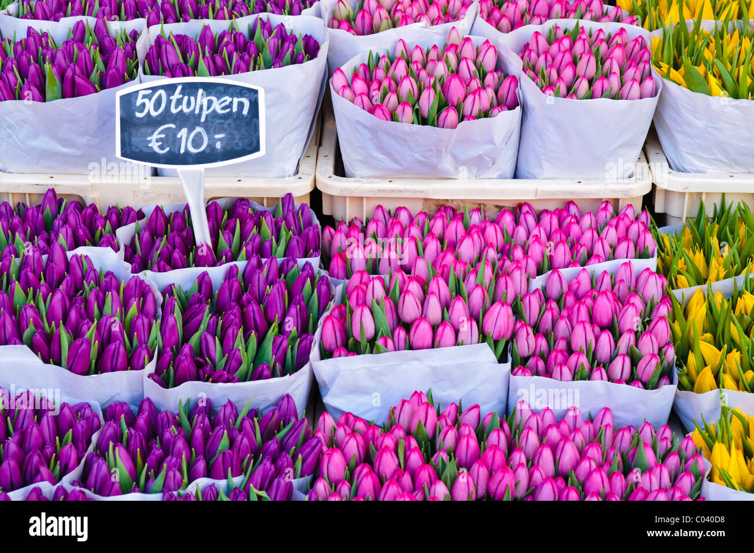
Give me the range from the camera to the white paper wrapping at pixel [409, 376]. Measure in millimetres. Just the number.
1280
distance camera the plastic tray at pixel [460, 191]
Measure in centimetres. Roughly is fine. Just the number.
152
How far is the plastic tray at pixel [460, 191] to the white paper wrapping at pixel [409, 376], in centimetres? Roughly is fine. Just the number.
33
